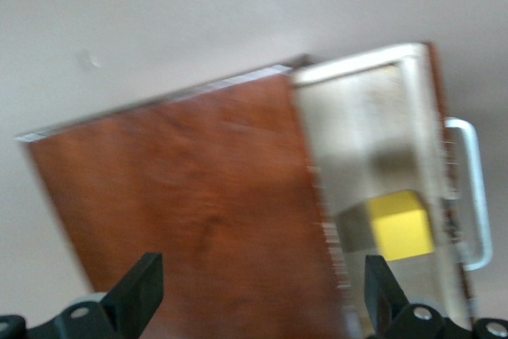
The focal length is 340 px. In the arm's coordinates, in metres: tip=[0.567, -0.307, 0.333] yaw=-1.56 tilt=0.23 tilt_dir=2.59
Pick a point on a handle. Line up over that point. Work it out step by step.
Handle: at (467, 132)
Going straight down, the gripper lands at: (293, 163)
Offset right in the picture ≈ 0.167 m
Offset up in the picture ≈ 0.007 m
Picture right, in the arm's axes = (cos(yaw), sin(yaw)) = (cos(-1.56), sin(-1.56)) = (0.011, -1.000)
Picture up, in the arm's axes = (-sin(yaw), cos(yaw)) = (1.000, 0.011)
Move = offset right × picture right + offset up × picture up = 0.167 × (0.011, -1.000) + 0.007 × (1.000, 0.011) = (0.009, -0.167) m
New position = tip + move = (0.567, -0.307) + (0.009, -0.167) = (0.576, -0.474) m
Distance to move = √(0.009² + (-0.167)²) = 0.167 m
Already lined up (within 0.02 m)? 0.167 ≥ 0.02, so no
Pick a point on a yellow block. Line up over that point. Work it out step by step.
Yellow block: at (399, 219)
Going straight down, the gripper lands at: (293, 163)
Offset right in the picture ≈ 0.100 m
Offset up in the picture ≈ -0.073 m
Picture right, in the arm's axes = (cos(yaw), sin(yaw)) = (cos(-1.56), sin(-1.56)) = (0.011, -1.000)
Picture up, in the arm's axes = (-sin(yaw), cos(yaw)) = (1.000, 0.011)
Move = offset right × picture right + offset up × picture up = 0.100 × (0.011, -1.000) + (-0.073) × (1.000, 0.011) = (-0.072, -0.101) m
New position = tip + move = (0.567, -0.307) + (-0.072, -0.101) = (0.495, -0.408) m
Distance to move = √((-0.072)² + (-0.101)²) = 0.124 m
Already lined up (within 0.02 m)? 0.124 ≥ 0.02, so no
